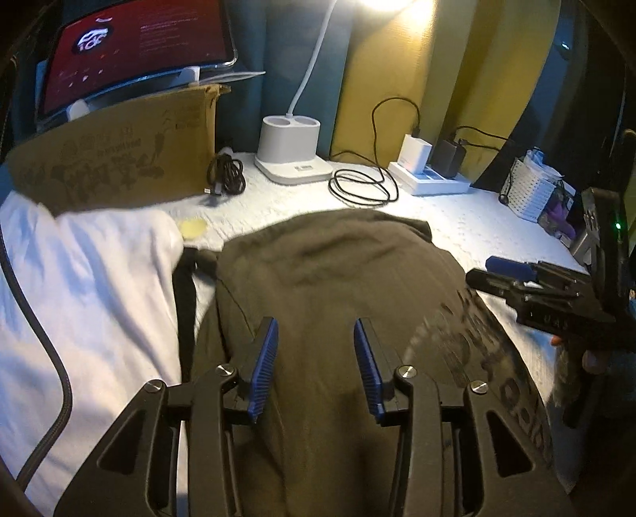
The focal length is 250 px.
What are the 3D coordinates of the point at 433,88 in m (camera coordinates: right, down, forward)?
(0.195, -0.289, 0.295)

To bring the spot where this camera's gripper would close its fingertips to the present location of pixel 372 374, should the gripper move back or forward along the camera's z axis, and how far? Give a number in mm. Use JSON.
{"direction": "back", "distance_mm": 56}

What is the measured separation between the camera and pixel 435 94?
307 mm

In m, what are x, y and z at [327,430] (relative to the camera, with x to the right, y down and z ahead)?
(0.005, 0.085, 0.099)

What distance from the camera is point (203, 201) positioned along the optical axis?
252 mm

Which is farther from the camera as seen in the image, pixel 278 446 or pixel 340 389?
pixel 340 389

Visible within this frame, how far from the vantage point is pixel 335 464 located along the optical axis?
0.085 metres

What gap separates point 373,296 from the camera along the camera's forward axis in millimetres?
173

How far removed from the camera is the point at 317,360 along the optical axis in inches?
5.30

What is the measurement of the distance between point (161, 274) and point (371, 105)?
36.8 cm

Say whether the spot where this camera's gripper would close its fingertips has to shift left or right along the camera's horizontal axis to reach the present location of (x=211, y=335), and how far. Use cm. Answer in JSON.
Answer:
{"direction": "left", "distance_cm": 6.5}

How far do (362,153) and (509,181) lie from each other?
386mm

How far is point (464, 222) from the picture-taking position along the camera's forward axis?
0.339 metres

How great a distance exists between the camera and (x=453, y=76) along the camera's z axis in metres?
0.277

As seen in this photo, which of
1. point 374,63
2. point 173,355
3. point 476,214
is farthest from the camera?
point 476,214

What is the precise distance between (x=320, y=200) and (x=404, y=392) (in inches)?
10.24

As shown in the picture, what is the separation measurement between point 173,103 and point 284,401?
0.869ft

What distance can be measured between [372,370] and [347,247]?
139mm

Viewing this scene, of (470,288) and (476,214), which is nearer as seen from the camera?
(470,288)

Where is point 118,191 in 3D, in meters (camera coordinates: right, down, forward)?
(-0.219, -0.076, 0.190)

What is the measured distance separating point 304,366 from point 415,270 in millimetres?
120

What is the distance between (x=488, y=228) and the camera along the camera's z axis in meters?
0.341

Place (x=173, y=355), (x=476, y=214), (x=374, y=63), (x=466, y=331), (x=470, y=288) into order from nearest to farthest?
(x=173, y=355)
(x=466, y=331)
(x=470, y=288)
(x=374, y=63)
(x=476, y=214)

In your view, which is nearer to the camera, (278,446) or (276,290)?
(278,446)

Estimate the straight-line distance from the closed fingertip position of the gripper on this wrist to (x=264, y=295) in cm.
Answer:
4.7

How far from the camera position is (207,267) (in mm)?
176

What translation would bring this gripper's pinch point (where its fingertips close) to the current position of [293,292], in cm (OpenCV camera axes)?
(-1.7, -1.2, 3.8)
